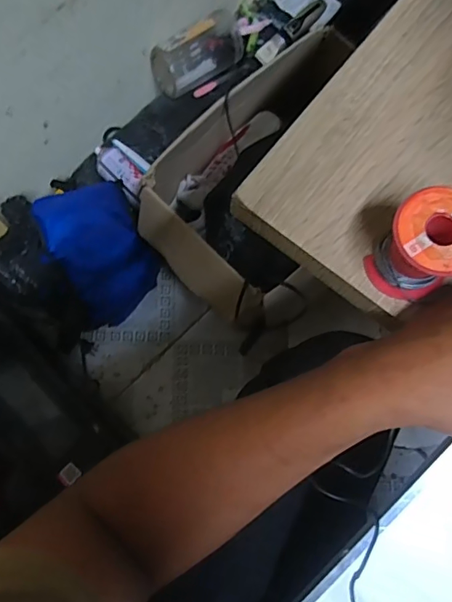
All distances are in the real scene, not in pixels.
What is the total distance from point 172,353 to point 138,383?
0.10 meters

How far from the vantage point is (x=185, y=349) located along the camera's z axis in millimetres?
1058

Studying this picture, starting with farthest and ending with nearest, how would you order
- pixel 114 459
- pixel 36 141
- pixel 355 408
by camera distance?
pixel 36 141, pixel 114 459, pixel 355 408

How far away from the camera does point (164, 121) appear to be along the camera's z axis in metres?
1.06

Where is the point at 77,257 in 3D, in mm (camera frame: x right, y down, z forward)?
(-281, -79, 901)

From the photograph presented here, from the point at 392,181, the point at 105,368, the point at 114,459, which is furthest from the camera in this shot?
the point at 105,368

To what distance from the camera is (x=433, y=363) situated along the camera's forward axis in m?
0.27

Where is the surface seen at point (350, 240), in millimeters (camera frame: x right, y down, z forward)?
(84, -40, 343)

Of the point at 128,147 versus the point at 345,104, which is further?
the point at 128,147

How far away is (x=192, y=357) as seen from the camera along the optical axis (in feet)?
3.47

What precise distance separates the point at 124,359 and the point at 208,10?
0.76 metres

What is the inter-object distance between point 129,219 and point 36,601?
31.21 inches

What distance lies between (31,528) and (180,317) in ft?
2.63

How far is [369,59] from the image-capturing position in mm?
382

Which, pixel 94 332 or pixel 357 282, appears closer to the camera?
pixel 357 282

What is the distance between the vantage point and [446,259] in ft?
0.94

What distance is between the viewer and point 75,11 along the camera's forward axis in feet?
2.60

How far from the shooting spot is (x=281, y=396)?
304 mm

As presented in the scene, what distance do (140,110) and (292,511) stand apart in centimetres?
94.1

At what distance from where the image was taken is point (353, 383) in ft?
0.91

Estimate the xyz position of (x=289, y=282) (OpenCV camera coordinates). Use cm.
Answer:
(9.6, -2.6, 76.1)

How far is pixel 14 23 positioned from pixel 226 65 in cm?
47.7

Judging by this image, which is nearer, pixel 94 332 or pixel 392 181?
pixel 392 181
